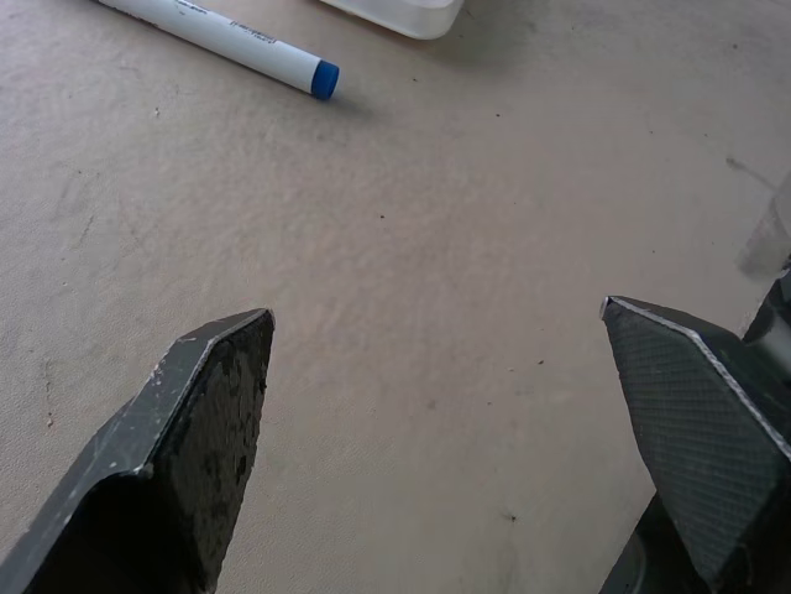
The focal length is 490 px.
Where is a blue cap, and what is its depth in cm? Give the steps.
Pixel: (325, 77)
Edge pixels: (317, 98), (331, 63)
Size in the image = sqrt((331 - 317)^2 + (98 - 63)^2) = 38 px
Actual size ≈ 1.4 cm
Depth = focal length * actual size / size in the image = 490 * 1.4 / 38 = 18.1 cm
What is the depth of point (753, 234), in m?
0.216
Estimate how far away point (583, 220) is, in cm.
18.9
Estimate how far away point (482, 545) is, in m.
0.120
